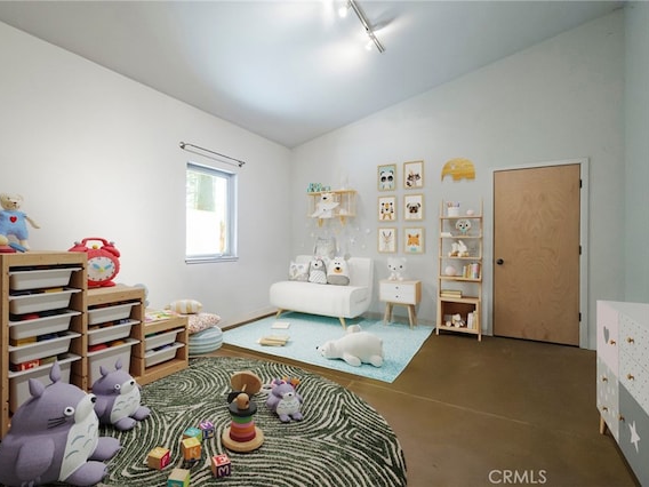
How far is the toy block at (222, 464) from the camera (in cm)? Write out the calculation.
Opposite edges: (220, 453), (220, 477)
Real size ≈ 10.1 cm
Size in pixels = 477 − 453 = 24 px
Focal length ≈ 340 px
Depth = focal length × real size ÷ size in pixels = 340 × 10.1 ÷ 24 = 143.1 cm
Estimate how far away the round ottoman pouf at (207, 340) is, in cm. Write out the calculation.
Opposite edges: (188, 347), (223, 335)
Real size ≈ 31.9 cm
Size in pixels = √((223 − 188)² + (347 − 335)²) = 37 px
Depth = focal length × real size ÷ size in pixels = 340 × 31.9 ÷ 37 = 293.1 cm
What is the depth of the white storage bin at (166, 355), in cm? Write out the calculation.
Opposite edges: (143, 358), (184, 345)
Real size ≈ 32.2 cm
Size in pixels = √((184 − 143)² + (358 − 345)²) = 43 px
Depth = focal length × real size ÷ size in pixels = 340 × 32.2 ÷ 43 = 254.6 cm
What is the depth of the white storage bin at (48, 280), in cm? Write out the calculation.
Opposite edges: (9, 274), (79, 269)
Real size ≈ 38.0 cm
Size in pixels = √((79 − 9)² + (274 − 269)²) = 70 px
Depth = focal length × real size ÷ size in pixels = 340 × 38.0 ÷ 70 = 184.6 cm
